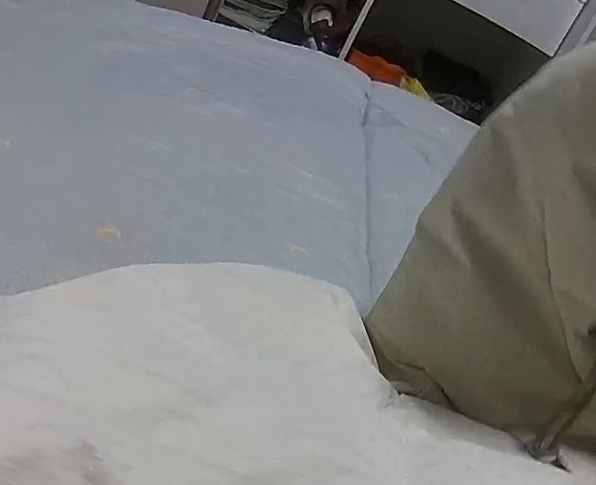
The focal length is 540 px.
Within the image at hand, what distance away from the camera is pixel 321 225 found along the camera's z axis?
1.206 ft

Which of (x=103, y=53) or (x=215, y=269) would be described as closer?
(x=215, y=269)

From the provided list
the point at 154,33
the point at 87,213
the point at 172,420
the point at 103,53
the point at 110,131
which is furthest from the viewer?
the point at 154,33

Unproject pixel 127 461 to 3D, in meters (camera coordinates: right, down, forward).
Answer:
(-0.046, 0.056, 0.129)

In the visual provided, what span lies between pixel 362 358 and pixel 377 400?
0.022m

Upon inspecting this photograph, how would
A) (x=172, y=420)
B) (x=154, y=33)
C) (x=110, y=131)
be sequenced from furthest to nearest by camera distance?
(x=154, y=33) > (x=110, y=131) > (x=172, y=420)

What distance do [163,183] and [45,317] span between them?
0.186 metres

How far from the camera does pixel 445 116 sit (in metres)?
0.776

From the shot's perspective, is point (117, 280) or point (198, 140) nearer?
point (117, 280)

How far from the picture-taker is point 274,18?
5.090ft

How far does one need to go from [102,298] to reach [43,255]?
3.44 inches

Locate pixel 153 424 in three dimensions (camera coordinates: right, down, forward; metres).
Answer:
(-0.042, 0.050, 0.144)

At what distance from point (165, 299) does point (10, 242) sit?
11.1cm

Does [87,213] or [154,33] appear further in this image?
[154,33]

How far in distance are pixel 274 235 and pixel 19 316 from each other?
19.5 centimetres

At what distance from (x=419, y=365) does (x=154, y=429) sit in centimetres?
10.3

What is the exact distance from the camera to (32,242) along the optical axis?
24.7 cm

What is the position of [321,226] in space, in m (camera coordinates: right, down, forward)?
(0.015, -0.011, 0.366)

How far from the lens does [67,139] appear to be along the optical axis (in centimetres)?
34.6

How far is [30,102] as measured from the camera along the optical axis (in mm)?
378

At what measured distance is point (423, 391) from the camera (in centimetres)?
19.7

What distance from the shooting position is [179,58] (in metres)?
0.570

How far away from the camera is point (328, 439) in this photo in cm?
16.3
